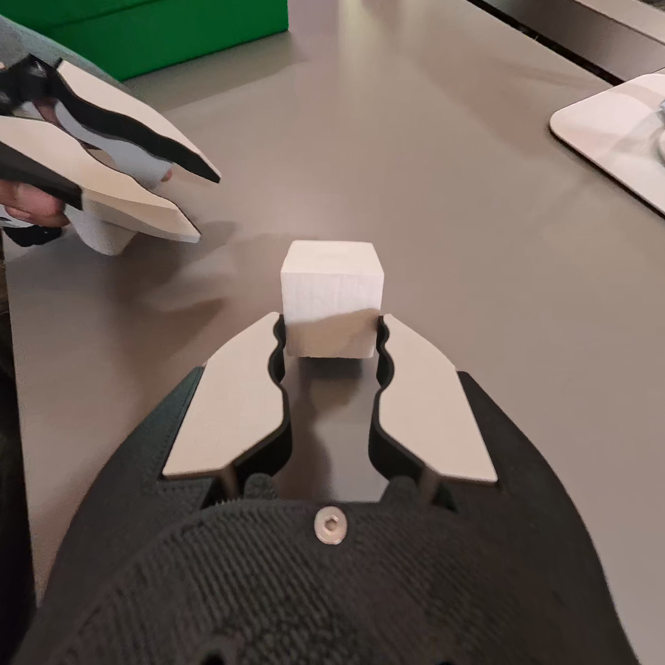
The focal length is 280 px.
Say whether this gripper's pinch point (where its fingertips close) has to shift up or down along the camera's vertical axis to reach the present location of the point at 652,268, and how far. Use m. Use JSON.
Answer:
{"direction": "up", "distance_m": 0.039}

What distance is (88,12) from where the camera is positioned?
0.259 m

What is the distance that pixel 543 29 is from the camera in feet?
1.104

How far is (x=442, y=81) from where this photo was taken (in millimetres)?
299

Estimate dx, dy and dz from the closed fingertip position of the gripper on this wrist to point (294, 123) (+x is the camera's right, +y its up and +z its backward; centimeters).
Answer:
(-3.7, 20.1, -13.2)

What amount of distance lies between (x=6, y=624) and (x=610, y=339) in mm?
400

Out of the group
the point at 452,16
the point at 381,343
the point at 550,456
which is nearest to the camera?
the point at 381,343

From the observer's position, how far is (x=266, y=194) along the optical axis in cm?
24.0

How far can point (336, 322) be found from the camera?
0.136 metres

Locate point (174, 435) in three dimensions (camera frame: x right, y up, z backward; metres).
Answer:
(-0.040, -0.026, -0.070)

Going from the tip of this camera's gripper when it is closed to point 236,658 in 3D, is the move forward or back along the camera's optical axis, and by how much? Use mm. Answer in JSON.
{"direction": "back", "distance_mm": 109}

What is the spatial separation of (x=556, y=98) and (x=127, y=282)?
1.425 feet

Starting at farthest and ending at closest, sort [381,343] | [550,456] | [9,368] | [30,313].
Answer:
[9,368], [30,313], [550,456], [381,343]

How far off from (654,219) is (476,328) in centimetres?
18.1

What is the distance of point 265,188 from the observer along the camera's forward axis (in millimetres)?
242

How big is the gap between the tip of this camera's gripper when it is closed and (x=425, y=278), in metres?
0.094

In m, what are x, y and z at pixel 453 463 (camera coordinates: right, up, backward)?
(0.028, -0.031, -0.065)

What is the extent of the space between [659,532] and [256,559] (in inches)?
8.25

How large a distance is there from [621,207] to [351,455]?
286 mm

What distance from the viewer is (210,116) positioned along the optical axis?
0.284 m

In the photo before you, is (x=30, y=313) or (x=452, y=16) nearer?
(x=30, y=313)

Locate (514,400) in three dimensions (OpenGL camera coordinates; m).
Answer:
(0.109, -0.041, -0.167)

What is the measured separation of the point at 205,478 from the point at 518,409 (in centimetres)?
17.3

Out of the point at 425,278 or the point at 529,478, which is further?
the point at 425,278

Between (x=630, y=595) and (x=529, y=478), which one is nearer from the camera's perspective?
(x=529, y=478)

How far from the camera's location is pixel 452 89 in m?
0.293

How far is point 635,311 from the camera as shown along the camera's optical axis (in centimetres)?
18.8
